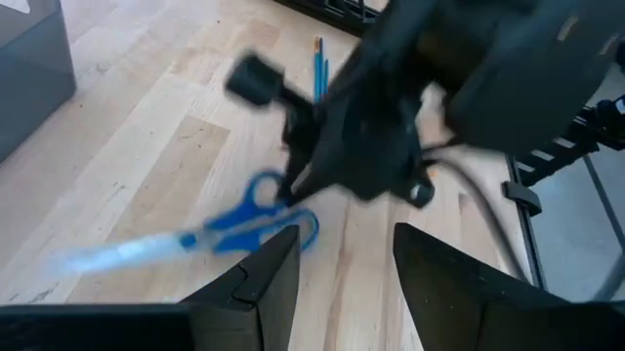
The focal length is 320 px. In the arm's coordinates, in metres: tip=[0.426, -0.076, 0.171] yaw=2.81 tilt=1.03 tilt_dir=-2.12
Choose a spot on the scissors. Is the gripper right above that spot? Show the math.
Scissors: pixel (229, 226)
Going straight down, the gripper lands at: (251, 330)
Offset right in the picture ≈ -0.030 m
Offset up in the picture ≈ 0.080 m
Picture right, in the arm's axes = (cos(yaw), sin(yaw)) = (cos(2.81), sin(2.81)) = (-0.946, 0.326)
Picture up, in the arm's axes = (-sin(yaw), cos(yaw)) = (-0.326, -0.946)
Move = offset right × picture right + offset up × picture up = -0.030 × (-0.946, 0.326) + 0.080 × (-0.326, -0.946) = (0.002, -0.085) m
New position = tip + move = (0.426, -0.076) + (0.002, -0.085) = (0.428, -0.161) m
Distance to move = √(0.002² + (-0.085)²) = 0.085 m
Lined up (within 0.02 m)? 0.085 ≥ 0.02, so no
